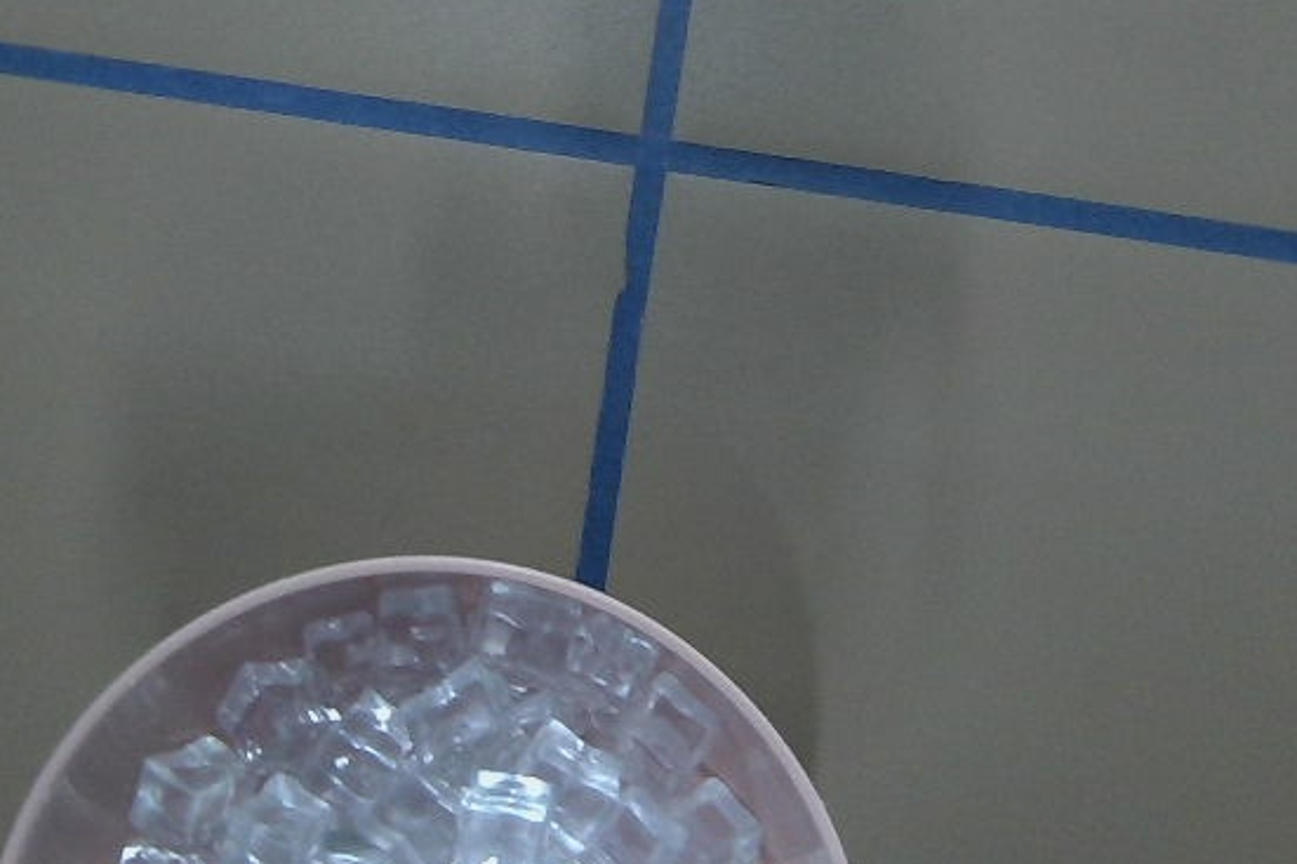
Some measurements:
**Would you mind estimating how wide the ice at (184,794) is?**
~2.3 cm

